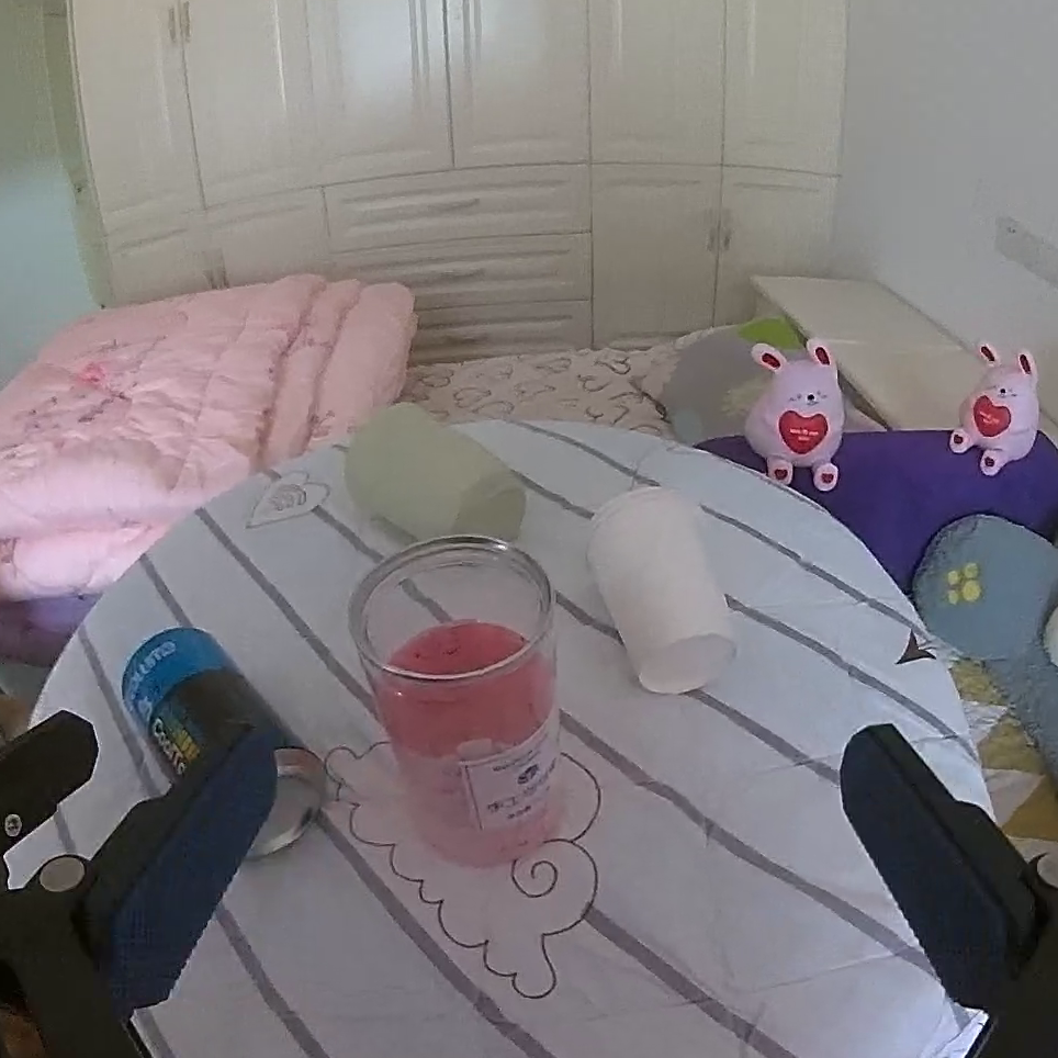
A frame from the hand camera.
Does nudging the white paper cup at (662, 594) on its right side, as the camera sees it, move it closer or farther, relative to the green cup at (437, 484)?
closer

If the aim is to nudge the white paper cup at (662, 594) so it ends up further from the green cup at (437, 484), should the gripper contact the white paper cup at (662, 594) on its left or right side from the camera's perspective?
left

